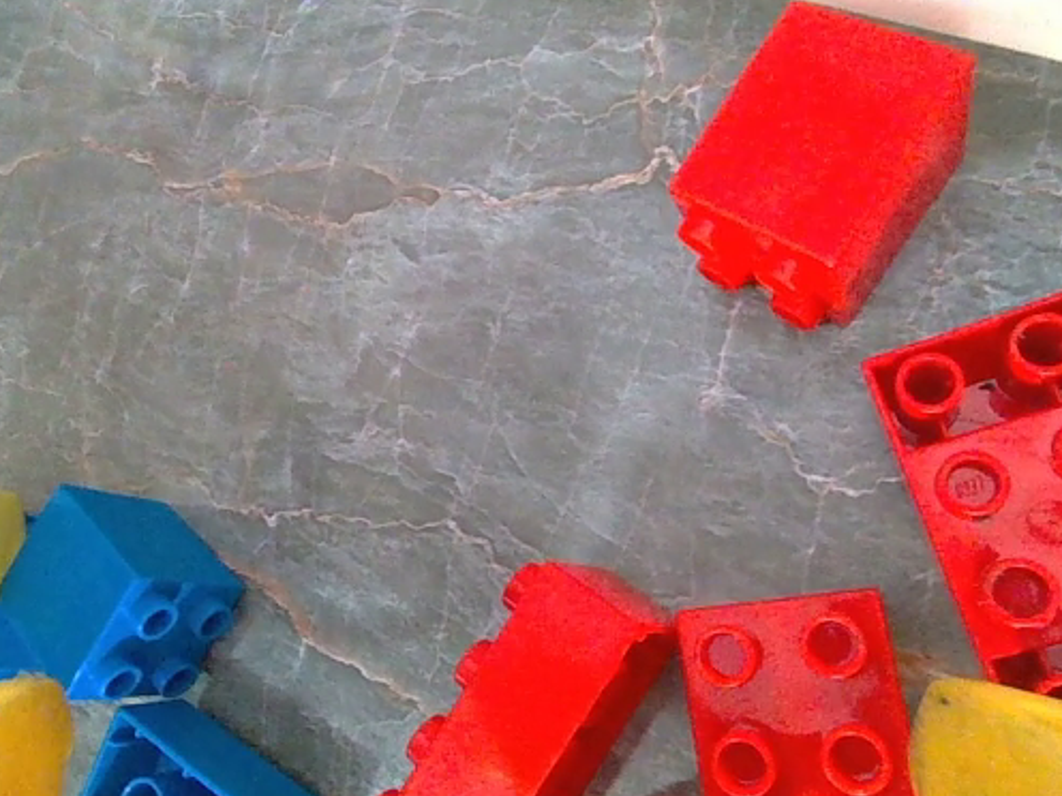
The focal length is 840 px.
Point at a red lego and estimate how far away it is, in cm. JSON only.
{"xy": [836, 140], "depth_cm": 13.1}
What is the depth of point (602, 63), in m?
0.19
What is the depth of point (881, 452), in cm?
14.7
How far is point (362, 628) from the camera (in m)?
0.18
